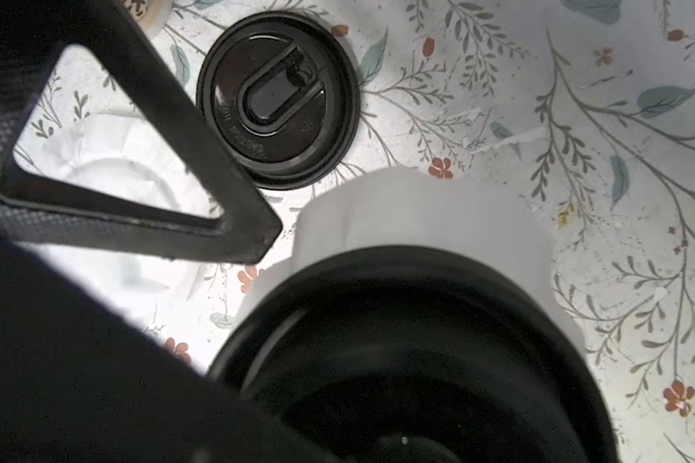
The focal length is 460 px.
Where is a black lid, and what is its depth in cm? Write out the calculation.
Position in the image: (280, 85)
Opposite edges: (230, 26), (336, 164)
Apparent span = sqrt((336 - 230)**2 + (164 - 26)**2) = 174 px
True span ~ 8.5 cm
Depth = focal length * true span / apparent span = 460 * 8.5 / 174 = 22.5 cm
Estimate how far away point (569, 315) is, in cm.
25.2
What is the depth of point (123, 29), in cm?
9.0
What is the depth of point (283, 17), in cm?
23.4
